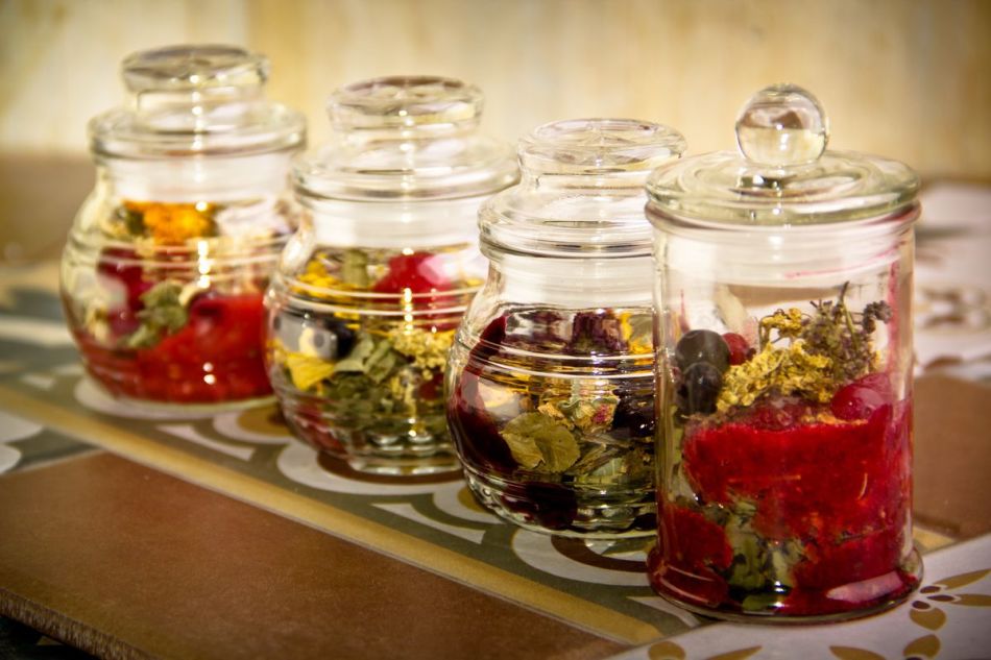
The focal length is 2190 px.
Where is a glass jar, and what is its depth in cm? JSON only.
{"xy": [786, 373], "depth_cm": 58.2}
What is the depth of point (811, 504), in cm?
58.4
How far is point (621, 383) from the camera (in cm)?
63.4
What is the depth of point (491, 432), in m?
0.646
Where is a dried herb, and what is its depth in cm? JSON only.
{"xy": [806, 353], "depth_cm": 58.2}
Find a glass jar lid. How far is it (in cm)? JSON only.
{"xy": [782, 172], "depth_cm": 59.3}
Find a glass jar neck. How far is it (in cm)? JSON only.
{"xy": [197, 177], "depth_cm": 78.1}
